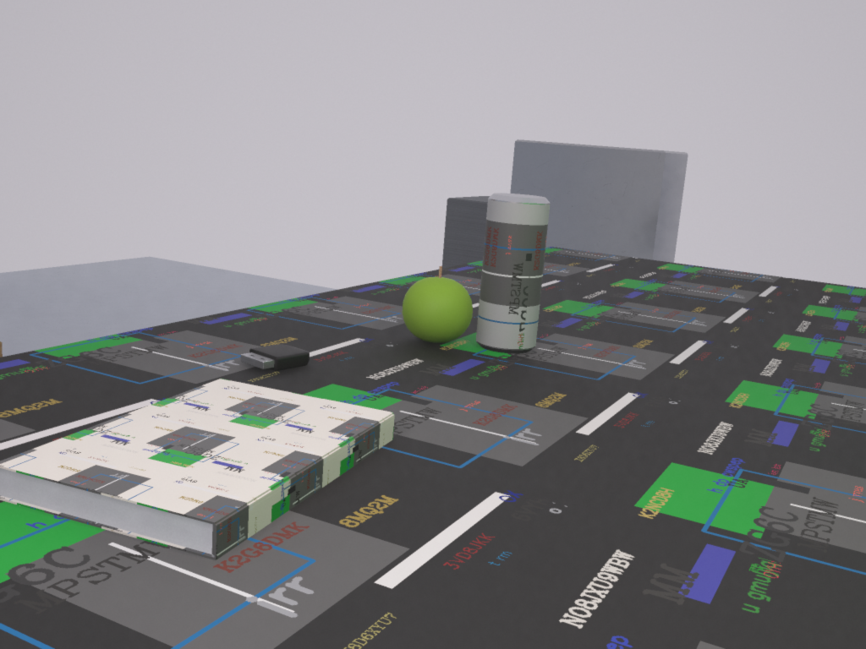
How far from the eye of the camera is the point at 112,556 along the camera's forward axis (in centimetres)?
37.2

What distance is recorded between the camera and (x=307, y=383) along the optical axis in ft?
2.108

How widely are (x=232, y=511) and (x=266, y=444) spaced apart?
3.29 inches

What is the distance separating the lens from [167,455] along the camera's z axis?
442 mm

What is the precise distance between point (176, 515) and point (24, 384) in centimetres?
26.7

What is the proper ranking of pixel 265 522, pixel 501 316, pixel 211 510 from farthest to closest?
pixel 501 316 > pixel 265 522 > pixel 211 510

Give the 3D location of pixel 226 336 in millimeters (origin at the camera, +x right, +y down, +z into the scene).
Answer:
(-175, 10, 761)

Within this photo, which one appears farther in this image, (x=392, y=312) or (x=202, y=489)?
(x=392, y=312)

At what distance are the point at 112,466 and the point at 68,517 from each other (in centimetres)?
3.1

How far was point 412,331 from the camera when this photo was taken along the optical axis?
787 millimetres

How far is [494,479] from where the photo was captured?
1.600ft

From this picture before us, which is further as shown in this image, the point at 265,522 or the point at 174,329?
the point at 174,329

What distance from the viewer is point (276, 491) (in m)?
0.415

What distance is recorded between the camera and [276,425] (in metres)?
0.497

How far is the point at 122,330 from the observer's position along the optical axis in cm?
431.0

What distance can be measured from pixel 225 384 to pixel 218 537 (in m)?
0.201

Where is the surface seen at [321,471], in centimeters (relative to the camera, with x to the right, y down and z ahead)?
(-5.6, 7.4, 45.5)
